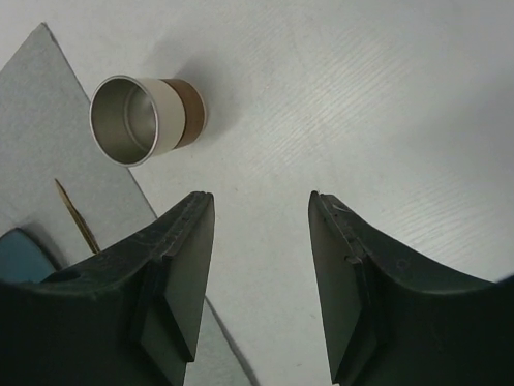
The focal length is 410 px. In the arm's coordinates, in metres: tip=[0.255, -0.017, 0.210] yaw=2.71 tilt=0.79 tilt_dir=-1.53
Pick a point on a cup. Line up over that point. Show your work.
Cup: pixel (144, 119)
Where the gripper would land: (364, 121)
Error right in the image ~ -0.213 m
Error up in the image ~ -0.009 m
Image right, in the arm's axes = (cos(yaw), sin(yaw)) = (cos(2.71), sin(2.71)) = (-0.908, 0.418)
Image up, in the arm's axes = (-sin(yaw), cos(yaw)) = (-0.418, -0.908)
Move = error right * image right + error up * image up = -0.213 * (-0.908, 0.418) + (-0.009) * (-0.418, -0.908) = (0.197, -0.081) m
New position = tip + move = (0.255, -0.017) + (0.197, -0.081) = (0.452, -0.098) m
Length of the move = sqrt(0.197**2 + (-0.081)**2) = 0.213 m
Lined up before the move (within 0.02 m)? 0.213 >= 0.02, so no
